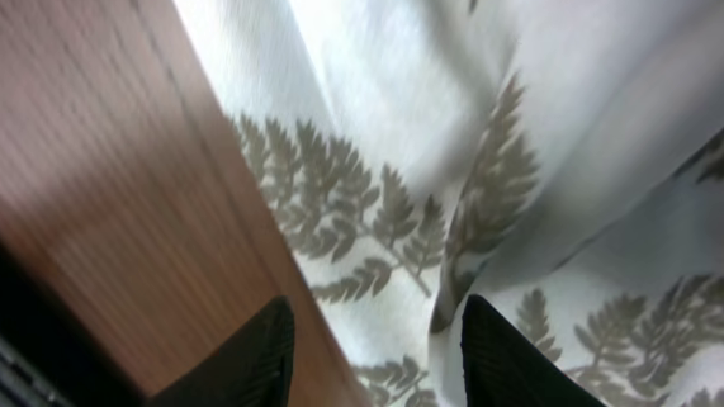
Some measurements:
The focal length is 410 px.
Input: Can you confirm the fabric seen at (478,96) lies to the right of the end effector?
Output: Yep
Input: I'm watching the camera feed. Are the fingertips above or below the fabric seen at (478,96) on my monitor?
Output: Below
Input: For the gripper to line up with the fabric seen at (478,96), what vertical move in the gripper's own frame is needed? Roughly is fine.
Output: Up by 5 cm
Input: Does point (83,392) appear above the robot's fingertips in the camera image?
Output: Nope
